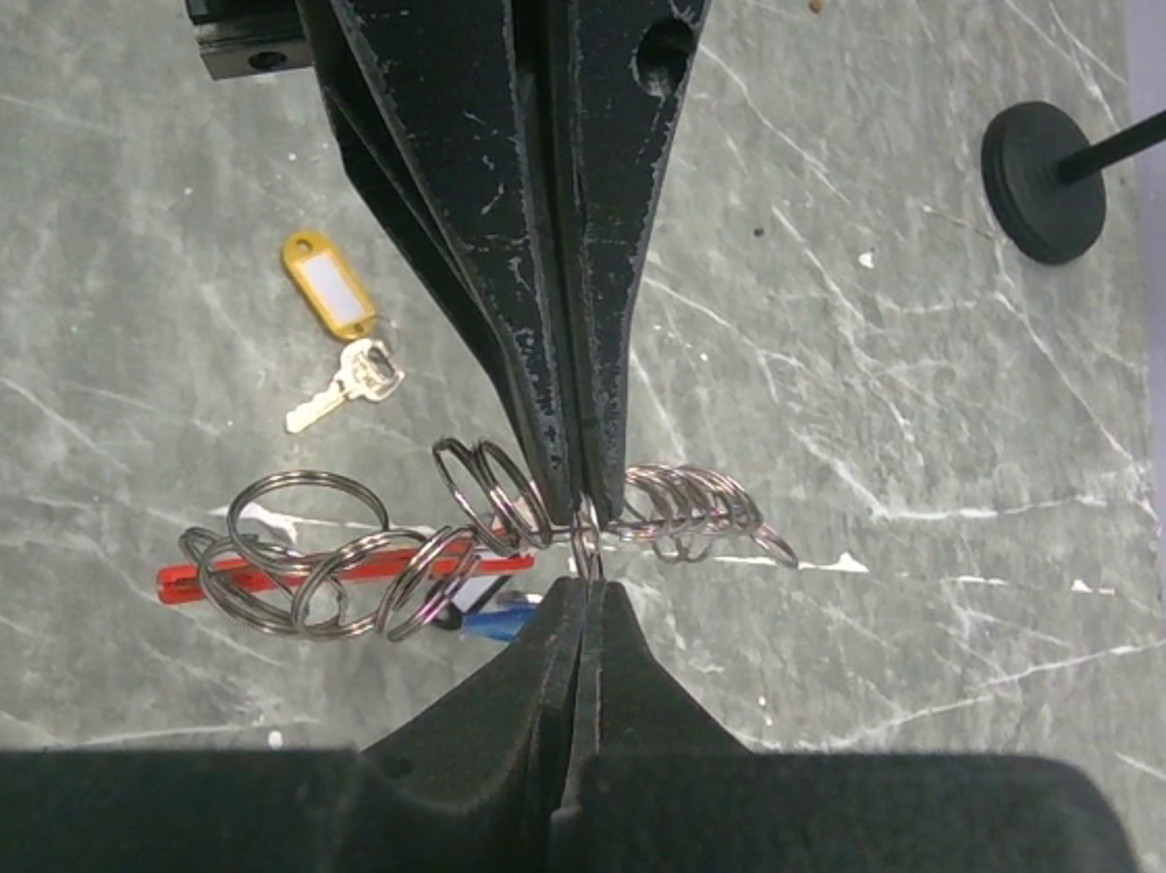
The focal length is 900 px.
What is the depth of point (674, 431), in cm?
44.2
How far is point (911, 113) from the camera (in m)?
0.56
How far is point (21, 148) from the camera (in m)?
0.32
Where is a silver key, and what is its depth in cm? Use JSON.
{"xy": [368, 375], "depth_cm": 37.2}
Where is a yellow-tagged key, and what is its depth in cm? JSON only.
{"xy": [327, 281], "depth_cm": 36.6}
